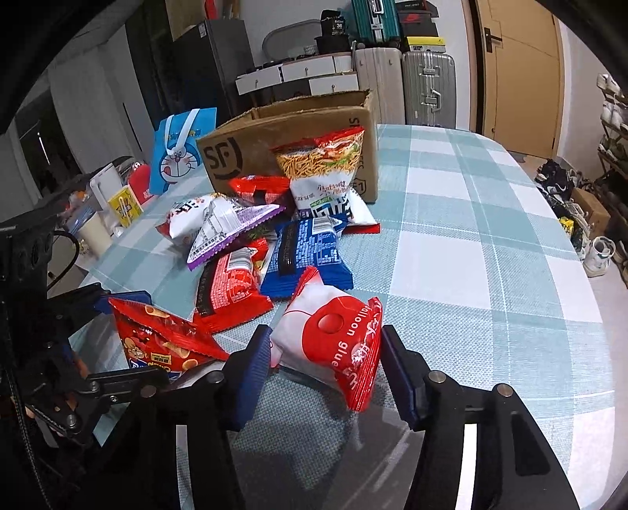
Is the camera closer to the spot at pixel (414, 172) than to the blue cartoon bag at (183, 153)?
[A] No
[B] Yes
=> B
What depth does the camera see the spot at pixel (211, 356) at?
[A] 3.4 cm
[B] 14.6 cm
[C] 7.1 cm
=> B
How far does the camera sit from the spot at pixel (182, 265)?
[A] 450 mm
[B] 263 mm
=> B
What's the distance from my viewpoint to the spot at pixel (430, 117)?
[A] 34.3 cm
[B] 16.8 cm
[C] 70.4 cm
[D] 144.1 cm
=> D
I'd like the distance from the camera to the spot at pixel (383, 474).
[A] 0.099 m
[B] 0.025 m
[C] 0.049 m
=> A
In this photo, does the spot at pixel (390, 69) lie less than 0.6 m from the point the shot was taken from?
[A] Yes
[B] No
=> B
